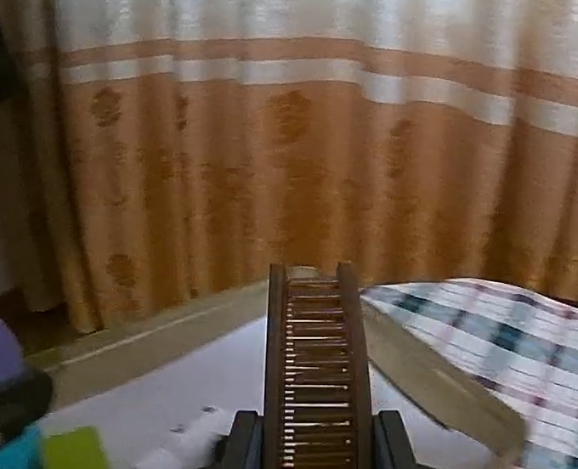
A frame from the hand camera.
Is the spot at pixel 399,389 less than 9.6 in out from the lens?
no
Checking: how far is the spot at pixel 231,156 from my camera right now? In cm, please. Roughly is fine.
83 cm
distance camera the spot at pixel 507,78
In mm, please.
525 mm
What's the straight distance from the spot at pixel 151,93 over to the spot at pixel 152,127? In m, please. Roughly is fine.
0.06 m
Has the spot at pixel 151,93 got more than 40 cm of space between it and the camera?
yes
